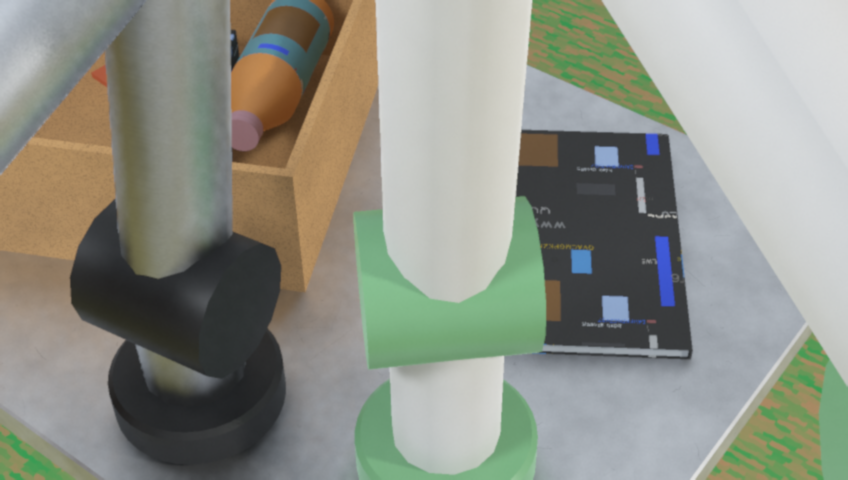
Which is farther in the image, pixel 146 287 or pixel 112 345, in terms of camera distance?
pixel 112 345

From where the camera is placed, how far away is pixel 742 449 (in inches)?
77.79

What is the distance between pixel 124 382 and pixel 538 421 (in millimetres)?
290

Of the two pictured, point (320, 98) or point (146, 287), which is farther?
point (320, 98)

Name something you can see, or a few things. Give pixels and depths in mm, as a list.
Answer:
- bottle [277, 67]: 1062 mm

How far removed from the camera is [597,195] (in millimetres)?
1069

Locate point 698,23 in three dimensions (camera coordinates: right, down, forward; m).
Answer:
(0.087, -0.068, 0.413)

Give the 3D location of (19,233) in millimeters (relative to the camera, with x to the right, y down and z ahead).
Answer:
(-318, -5, 1028)

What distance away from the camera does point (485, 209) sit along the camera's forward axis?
673mm

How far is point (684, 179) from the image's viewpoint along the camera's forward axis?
1.10 metres

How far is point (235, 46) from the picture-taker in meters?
1.15

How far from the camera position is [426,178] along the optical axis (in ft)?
2.13

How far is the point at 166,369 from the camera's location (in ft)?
2.83

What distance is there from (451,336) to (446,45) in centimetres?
21.0

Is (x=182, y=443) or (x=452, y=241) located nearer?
(x=452, y=241)

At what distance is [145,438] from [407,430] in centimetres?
18.6

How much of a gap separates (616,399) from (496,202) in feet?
1.01

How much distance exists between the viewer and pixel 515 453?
0.86 m
